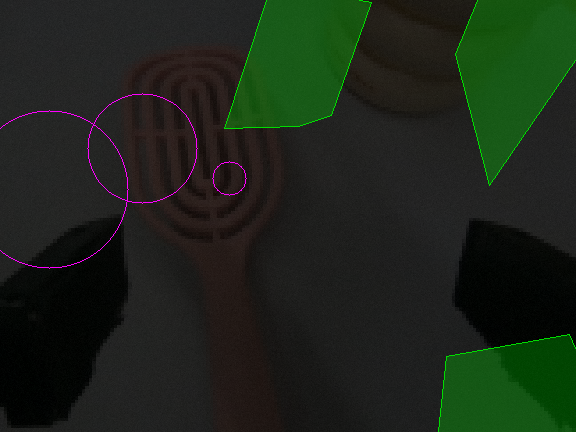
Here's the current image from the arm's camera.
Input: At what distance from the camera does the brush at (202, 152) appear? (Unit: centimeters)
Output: Approx. 18.7 centimetres.
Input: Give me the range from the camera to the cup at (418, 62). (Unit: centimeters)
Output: Approx. 20.0 centimetres.
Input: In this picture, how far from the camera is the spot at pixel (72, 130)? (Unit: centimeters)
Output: Approx. 21.2 centimetres.
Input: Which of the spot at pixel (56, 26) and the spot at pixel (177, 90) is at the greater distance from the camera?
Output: The spot at pixel (56, 26).
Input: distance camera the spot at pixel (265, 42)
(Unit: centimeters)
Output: Approx. 25.1 centimetres.
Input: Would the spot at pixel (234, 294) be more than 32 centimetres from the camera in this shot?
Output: Nope.
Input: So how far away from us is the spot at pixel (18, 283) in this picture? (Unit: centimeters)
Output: Approx. 6.1 centimetres.
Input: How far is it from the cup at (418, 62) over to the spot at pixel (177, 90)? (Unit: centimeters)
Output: Approx. 12.2 centimetres.
